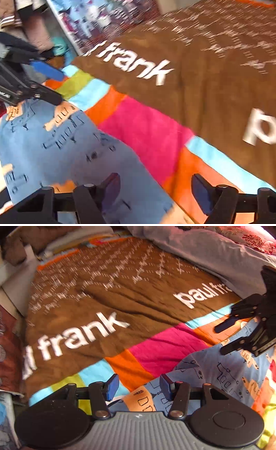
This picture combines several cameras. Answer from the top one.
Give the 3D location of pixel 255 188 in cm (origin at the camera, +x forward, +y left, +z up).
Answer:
(17.6, -13.3, -8.5)

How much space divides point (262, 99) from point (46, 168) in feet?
1.149

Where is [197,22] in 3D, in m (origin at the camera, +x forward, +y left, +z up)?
(0.542, -0.179, 0.289)

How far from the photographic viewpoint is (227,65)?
1.159 ft

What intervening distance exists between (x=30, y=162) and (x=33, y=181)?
35mm

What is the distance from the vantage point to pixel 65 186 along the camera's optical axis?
0.222m

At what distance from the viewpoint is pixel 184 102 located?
0.301 metres

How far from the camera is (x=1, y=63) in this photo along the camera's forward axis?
0.630 feet

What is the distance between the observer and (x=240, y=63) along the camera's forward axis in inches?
13.75

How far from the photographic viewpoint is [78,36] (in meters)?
0.868

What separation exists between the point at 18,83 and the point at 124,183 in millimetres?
178

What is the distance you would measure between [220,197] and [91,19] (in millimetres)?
977

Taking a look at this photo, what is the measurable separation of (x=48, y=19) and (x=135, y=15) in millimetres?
481

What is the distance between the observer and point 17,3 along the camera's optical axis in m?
0.589

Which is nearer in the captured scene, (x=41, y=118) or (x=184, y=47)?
(x=41, y=118)

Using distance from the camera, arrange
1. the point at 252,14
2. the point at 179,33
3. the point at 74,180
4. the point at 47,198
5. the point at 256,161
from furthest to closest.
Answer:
the point at 252,14 > the point at 179,33 > the point at 74,180 > the point at 256,161 > the point at 47,198

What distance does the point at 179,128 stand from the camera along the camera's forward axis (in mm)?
267

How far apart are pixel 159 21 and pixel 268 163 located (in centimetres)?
52.8

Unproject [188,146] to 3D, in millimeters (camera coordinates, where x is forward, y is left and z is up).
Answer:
(241, -65, -44)

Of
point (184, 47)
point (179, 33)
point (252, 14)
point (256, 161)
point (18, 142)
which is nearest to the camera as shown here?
point (256, 161)

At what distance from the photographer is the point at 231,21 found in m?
0.530

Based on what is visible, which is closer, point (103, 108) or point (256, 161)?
point (256, 161)
